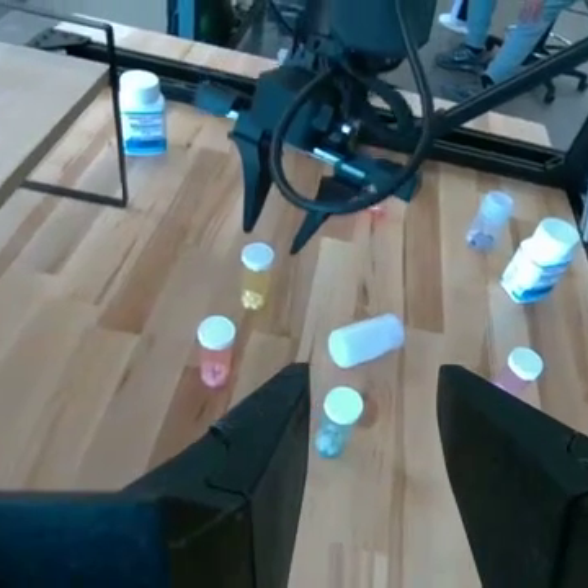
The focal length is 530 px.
A sideways reach starts at the small bottle at pixel (141,98) and ends at the yellow bottle at pixel (257,253). Which image direction is that, right or left? Right.
Would it be false to say the small bottle at pixel (141,98) is to the left of the yellow bottle at pixel (257,253) from the camera's view? No.
